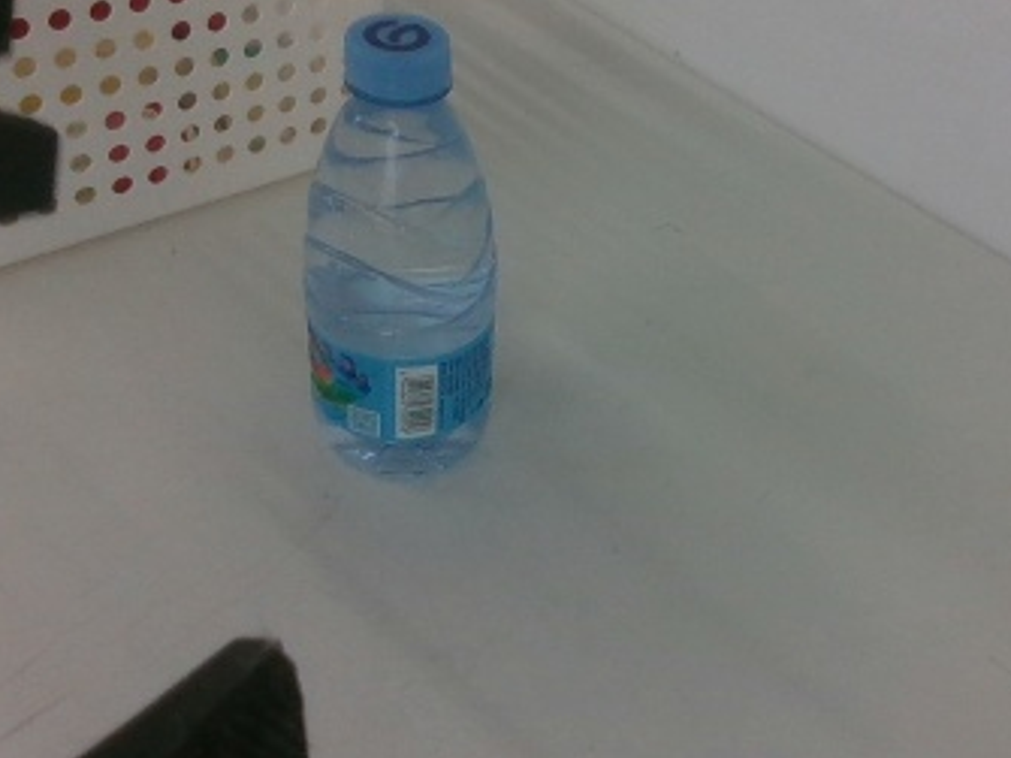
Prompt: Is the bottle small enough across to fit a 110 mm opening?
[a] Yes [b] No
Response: a

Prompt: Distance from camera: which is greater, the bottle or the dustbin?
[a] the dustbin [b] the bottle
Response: a

